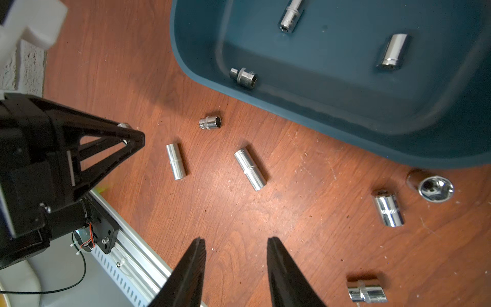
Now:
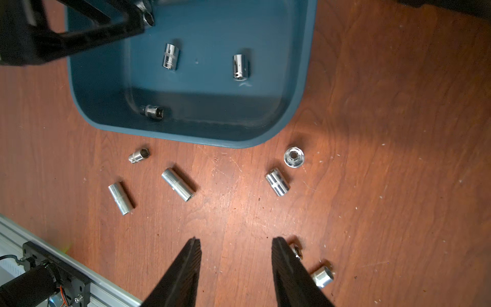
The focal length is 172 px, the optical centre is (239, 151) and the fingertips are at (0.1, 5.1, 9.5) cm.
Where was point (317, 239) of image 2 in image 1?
[411, 285]
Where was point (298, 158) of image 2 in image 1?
[433, 190]
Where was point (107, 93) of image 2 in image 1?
[200, 40]
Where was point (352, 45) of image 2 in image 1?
out of view
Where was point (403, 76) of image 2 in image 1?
out of view
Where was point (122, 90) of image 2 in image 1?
[213, 42]
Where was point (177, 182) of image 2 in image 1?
[251, 167]
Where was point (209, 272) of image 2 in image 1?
[254, 268]
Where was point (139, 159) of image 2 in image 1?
[211, 127]
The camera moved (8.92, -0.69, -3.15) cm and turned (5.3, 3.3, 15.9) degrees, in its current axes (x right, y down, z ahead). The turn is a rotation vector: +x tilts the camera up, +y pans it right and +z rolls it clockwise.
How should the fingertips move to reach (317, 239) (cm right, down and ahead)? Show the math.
Match in image 1: (411, 285)
Lens distortion: small
Corrected for the turn = (411, 285) rotated by (-5.3, -3.3, -15.9) degrees = (434, 250)
Disparity in x = 434 - 317 = 117 px
Pixels from centre = 434 - 239 = 195 px
Depth = (focal length · move right - pixels from centre · move ahead) / disparity = (172 · 8.92 - 195 · (-3.15)) / 117 = (1534.24 - (-614.25)) / 117 = 2148.49 / 117 = 18.4 cm
Right of the camera ≈ 8.4 cm
Down from the camera ≈ 8.7 cm
Offset = (right, down, depth) - fingertips = (8.4, 8.7, 18.4) - (0.1, 5.1, 9.5) = (8.3, 3.6, 8.9) cm
Would the fingertips close on that exact spot? no
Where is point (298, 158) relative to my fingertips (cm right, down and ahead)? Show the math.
Match in image 1: (433, 190)
Lens distortion: small
Corrected for the turn = (433, 190) rotated by (-5.3, -3.3, -15.9) degrees = (419, 153)
Disparity in x = 419 - 298 = 121 px
Pixels from centre = 419 - 239 = 180 px
Depth = (focal length · move right - pixels from centre · move ahead) / disparity = (172 · 8.92 - 180 · (-3.15)) / 121 = (1534.24 - (-567)) / 121 = 2101.24 / 121 = 17.4 cm
Right of the camera = (x - centre x) · depth / focal length = (298 - 239) · 17.4 / 172 = 6.0 cm
Down from the camera = (y - centre y) · depth / focal length = (158 - 151) · 17.4 / 172 = 0.7 cm
Offset = (right, down, depth) - fingertips = (6.0, 0.7, 17.4) - (0.1, 5.1, 9.5) = (5.9, -4.4, 7.9) cm
Would the fingertips close on that exact spot? no
